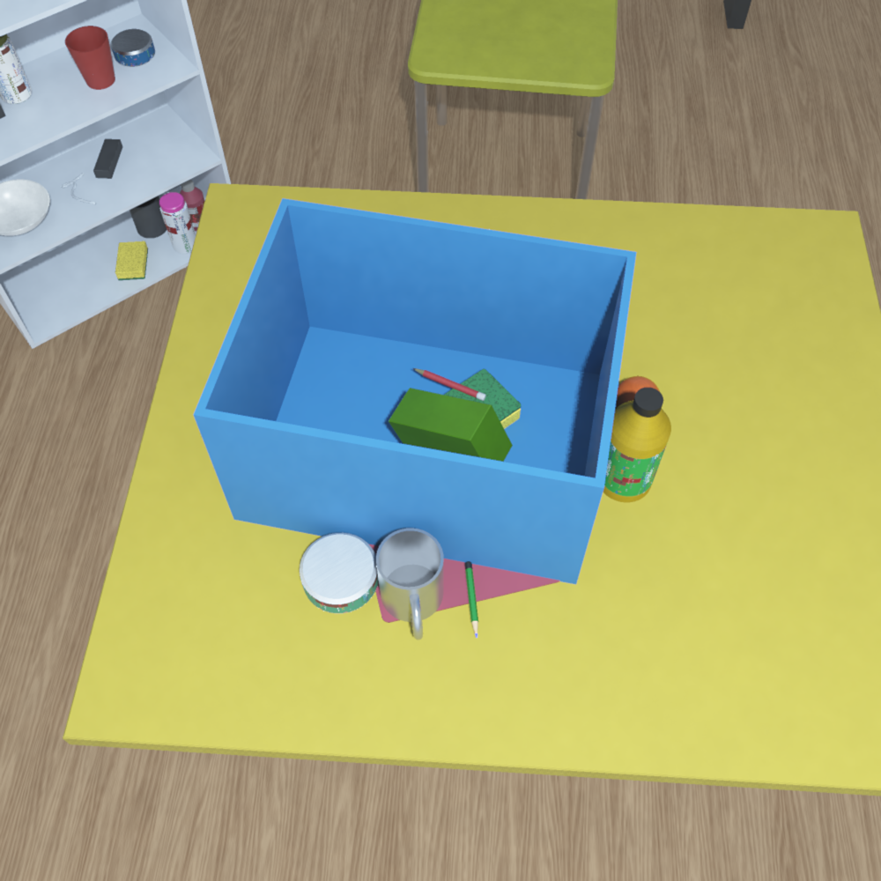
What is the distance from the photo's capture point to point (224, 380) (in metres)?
0.994

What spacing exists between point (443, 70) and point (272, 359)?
117.0cm

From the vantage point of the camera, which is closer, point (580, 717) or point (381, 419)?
point (580, 717)

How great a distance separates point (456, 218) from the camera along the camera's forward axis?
1392 millimetres

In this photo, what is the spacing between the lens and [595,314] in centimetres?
114.8

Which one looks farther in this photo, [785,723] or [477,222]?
[477,222]

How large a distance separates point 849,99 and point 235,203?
6.645ft

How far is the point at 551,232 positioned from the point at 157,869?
48.82 inches

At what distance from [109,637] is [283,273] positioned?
17.65 inches

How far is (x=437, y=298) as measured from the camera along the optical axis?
3.881 feet

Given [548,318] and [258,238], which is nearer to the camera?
[548,318]

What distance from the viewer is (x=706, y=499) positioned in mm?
1151

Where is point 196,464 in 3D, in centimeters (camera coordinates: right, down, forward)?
(-29.3, 2.9, 117.7)

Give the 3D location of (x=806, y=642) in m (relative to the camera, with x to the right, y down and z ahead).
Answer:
(0.395, 0.218, 1.057)

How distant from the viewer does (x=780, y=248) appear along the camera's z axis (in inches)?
53.61

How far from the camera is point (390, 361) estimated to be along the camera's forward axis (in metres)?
1.254

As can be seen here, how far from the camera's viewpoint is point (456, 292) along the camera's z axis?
1.166 m
